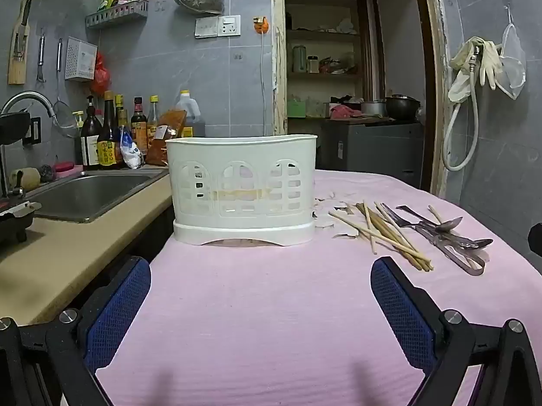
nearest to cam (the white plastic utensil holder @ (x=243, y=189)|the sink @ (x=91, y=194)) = the white plastic utensil holder
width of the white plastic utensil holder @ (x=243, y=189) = 11.9 cm
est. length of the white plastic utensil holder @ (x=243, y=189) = 17.7 cm
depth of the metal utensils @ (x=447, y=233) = 29.5 cm
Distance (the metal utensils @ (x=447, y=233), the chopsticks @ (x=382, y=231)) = 9.8 cm
